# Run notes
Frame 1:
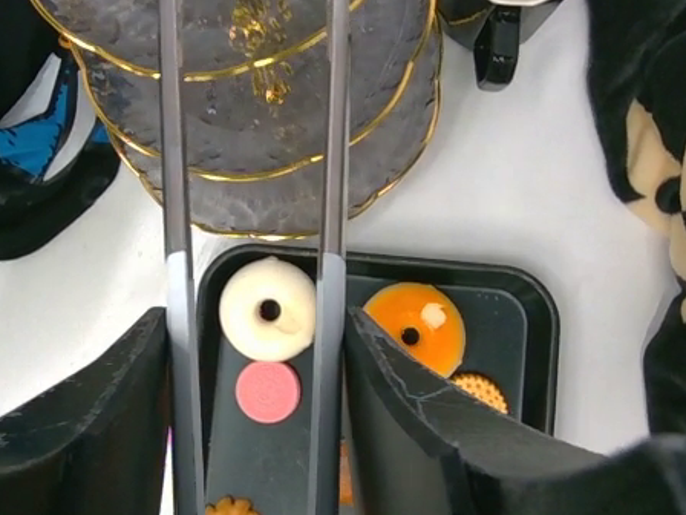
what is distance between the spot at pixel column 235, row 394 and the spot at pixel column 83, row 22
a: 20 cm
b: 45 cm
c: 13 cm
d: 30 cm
d
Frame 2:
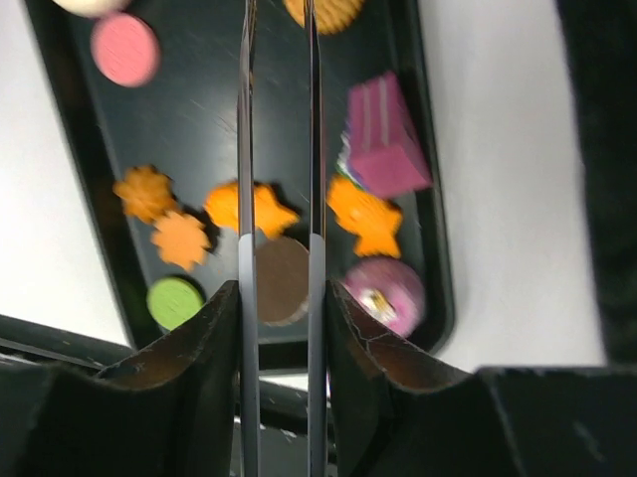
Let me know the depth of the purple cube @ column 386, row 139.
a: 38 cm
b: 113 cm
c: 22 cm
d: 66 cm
c
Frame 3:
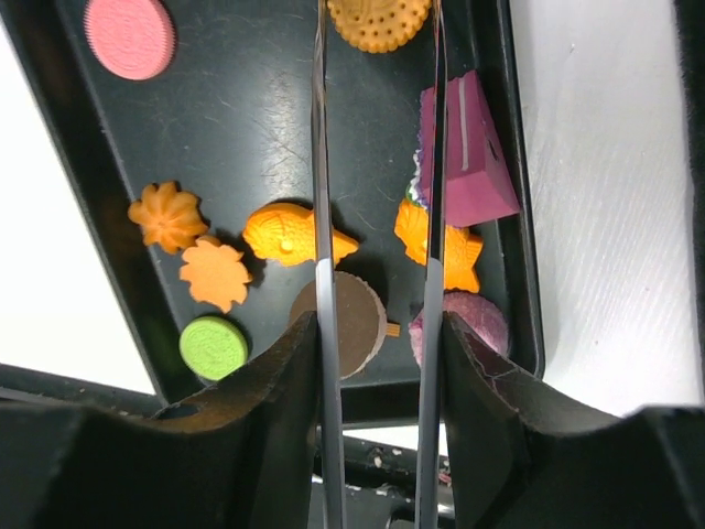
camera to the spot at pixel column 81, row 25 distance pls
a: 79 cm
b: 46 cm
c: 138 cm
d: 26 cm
d
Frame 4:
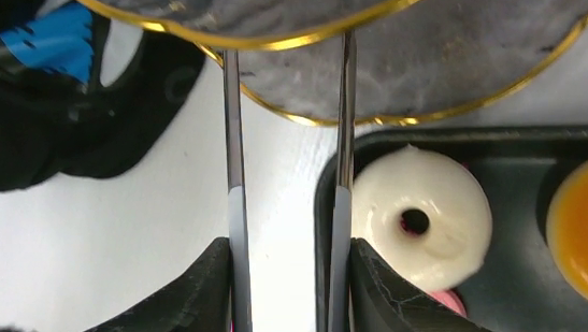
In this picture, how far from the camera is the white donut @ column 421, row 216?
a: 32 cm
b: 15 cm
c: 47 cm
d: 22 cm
d
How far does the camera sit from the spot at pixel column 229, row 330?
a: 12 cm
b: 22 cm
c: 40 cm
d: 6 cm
a
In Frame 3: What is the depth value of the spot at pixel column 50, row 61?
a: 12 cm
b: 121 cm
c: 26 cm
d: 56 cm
c
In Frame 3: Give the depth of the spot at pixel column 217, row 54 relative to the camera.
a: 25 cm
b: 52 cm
a
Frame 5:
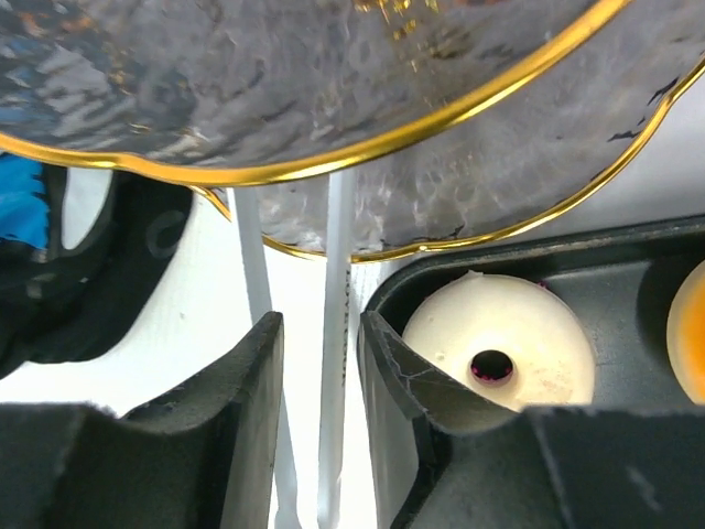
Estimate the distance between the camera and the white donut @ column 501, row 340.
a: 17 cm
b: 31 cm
a
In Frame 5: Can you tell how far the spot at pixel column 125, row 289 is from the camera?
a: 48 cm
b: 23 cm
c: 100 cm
b
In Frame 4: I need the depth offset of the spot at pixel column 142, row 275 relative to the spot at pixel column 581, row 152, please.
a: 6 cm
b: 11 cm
b
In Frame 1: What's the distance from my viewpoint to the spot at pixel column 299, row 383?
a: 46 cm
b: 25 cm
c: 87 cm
a
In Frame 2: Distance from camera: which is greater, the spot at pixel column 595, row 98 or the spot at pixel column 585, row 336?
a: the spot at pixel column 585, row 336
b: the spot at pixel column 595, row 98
a
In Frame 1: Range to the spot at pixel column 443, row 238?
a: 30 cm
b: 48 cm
b
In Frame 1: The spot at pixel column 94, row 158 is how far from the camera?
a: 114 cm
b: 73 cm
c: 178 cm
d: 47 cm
d
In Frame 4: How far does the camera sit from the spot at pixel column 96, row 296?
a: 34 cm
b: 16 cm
a
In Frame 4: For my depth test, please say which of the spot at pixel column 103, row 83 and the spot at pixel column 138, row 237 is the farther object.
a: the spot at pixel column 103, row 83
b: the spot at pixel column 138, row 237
b
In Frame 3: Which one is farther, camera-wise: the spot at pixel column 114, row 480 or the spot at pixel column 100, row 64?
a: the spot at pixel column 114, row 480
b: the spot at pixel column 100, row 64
b
